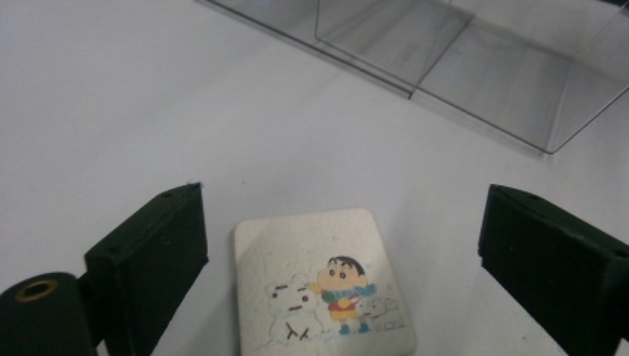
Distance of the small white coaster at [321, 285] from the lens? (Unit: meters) 0.117 m, roughly.
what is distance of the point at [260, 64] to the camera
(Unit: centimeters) The point at [260, 64] sits about 20.7 cm away.
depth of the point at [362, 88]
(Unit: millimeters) The depth is 203 mm.
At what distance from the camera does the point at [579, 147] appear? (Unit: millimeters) Its depth is about 191 mm.
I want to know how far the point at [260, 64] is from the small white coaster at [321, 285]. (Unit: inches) Around 5.9 in, point to point.
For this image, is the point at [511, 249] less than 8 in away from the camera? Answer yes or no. Yes
